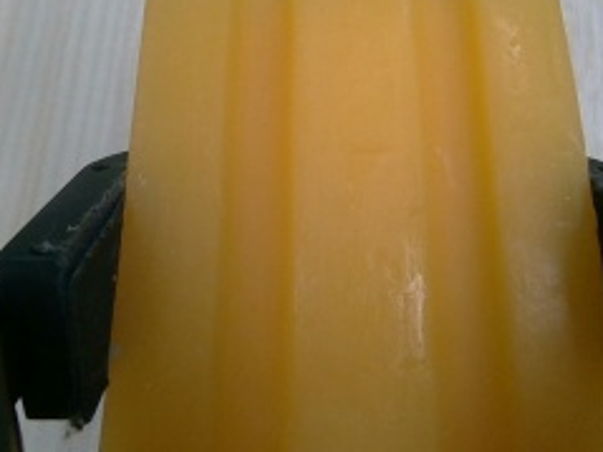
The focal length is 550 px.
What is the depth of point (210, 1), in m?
0.085
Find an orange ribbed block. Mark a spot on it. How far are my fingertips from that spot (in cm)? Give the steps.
Where the fingertips would meet: pixel (344, 185), depth ≈ 11.4 cm
Orange ribbed block: pixel (362, 306), depth ≈ 7.3 cm
Forward = object depth - fingertip depth = 7.3 - 11.4 = -4.1 cm
Right of the fingertips ≈ -0.1 cm
Down from the fingertips ≈ 1.4 cm
Total distance = sqrt(forward^2 + right^2 + down^2) = sqrt((-4.1)^2 + (-0.1)^2 + 1.4^2) = 4.3 cm
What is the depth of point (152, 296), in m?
0.074
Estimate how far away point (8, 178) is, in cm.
18.8
